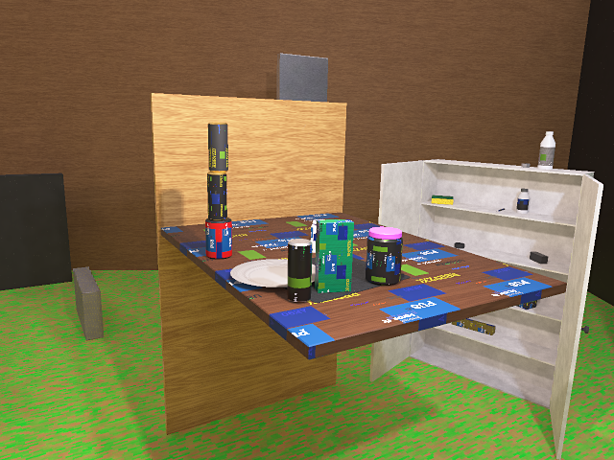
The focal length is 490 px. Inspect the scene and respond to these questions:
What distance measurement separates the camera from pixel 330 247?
3.654ft

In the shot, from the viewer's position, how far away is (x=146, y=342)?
8.987 feet

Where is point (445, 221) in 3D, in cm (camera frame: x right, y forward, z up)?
(72.2, 252.6, 4.2)

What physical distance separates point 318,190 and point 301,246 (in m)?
1.05

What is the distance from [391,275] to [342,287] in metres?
0.13

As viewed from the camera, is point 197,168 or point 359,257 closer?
point 359,257

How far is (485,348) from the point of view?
2479 mm

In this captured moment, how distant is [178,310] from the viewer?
6.127ft

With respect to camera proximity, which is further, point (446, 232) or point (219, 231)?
point (446, 232)

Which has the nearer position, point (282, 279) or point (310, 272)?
point (310, 272)

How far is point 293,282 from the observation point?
1.06 meters

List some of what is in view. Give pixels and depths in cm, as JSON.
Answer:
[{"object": "can", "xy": [299, 270], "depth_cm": 105.0}, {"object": "jar", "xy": [384, 256], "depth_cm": 117.2}]

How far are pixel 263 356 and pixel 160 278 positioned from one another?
58.3 cm

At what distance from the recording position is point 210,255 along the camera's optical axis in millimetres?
1390

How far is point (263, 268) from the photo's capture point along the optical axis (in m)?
1.29

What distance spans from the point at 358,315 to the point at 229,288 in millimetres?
352

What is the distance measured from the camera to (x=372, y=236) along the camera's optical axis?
1.18m

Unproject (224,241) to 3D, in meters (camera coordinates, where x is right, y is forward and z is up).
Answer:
(-0.232, 1.382, -0.031)
